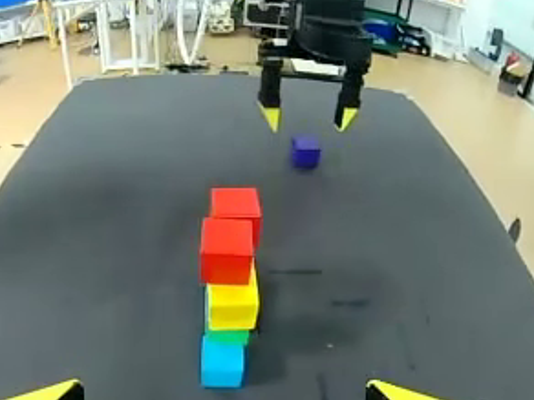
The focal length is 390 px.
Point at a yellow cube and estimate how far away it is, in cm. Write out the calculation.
Pixel: (233, 305)
Edges: (207, 295), (258, 295)
Span in the image = 258 - 207 = 51 px
Real span ≈ 3.1 cm
Depth = focal length · real span / span in the image = 390 · 3.1 / 51 = 23.7 cm
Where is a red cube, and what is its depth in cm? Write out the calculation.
Pixel: (224, 247)
Edges: (226, 220), (226, 284)
Span in the image = 284 - 220 = 64 px
Real span ≈ 3.9 cm
Depth = focal length · real span / span in the image = 390 · 3.9 / 64 = 23.8 cm
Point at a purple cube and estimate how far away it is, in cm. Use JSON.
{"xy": [306, 147], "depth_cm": 47.6}
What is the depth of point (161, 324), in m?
0.321
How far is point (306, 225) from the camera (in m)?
0.416
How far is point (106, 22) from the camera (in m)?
2.460
